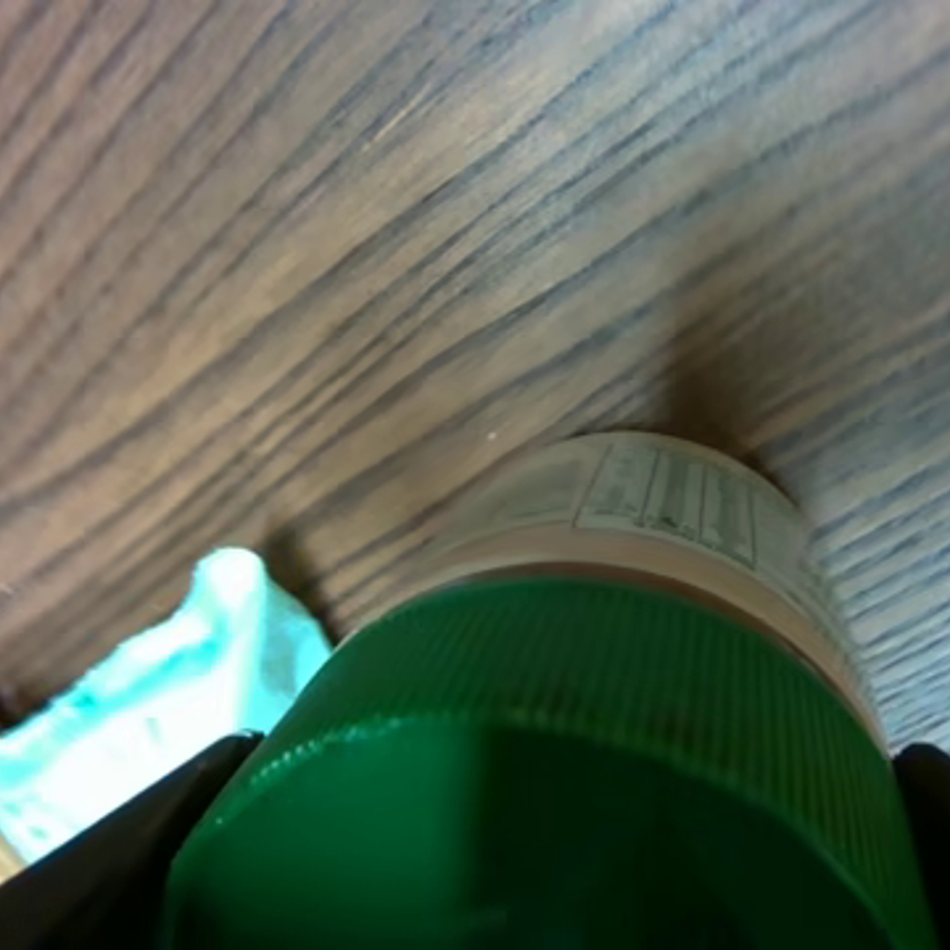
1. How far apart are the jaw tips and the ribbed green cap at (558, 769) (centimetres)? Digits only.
3.7
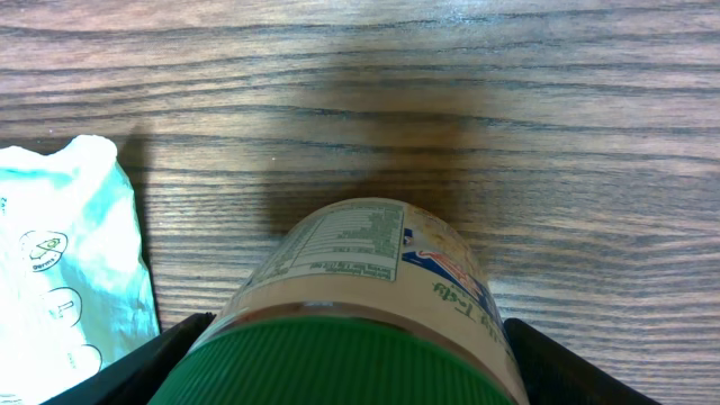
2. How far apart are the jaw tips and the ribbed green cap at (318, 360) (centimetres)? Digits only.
4.2
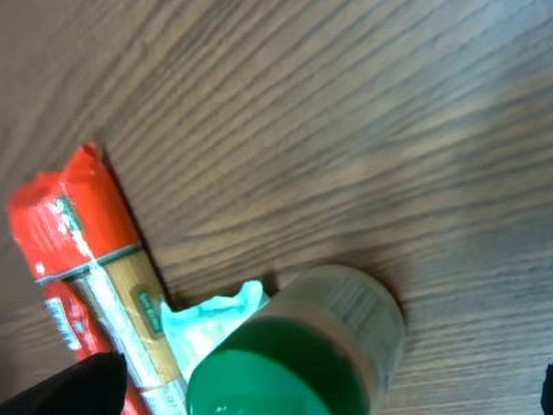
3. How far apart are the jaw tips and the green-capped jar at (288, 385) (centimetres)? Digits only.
4.9
